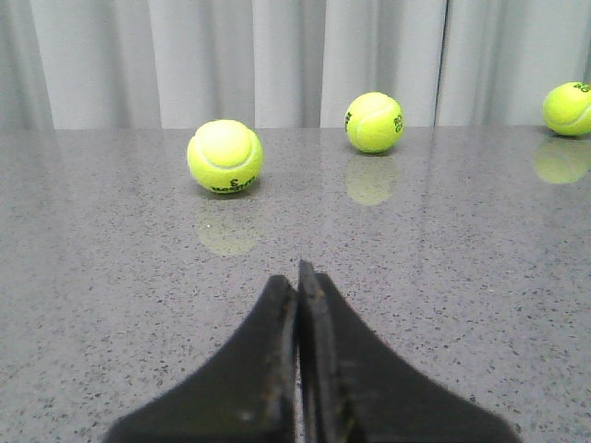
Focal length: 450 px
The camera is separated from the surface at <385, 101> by 50.8 centimetres.
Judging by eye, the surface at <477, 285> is 28.0 centimetres from the camera.
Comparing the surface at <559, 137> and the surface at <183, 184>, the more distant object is the surface at <559, 137>.
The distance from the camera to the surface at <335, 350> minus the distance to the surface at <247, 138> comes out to -32.7 centimetres.
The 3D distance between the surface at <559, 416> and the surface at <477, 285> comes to 9.7 centimetres.
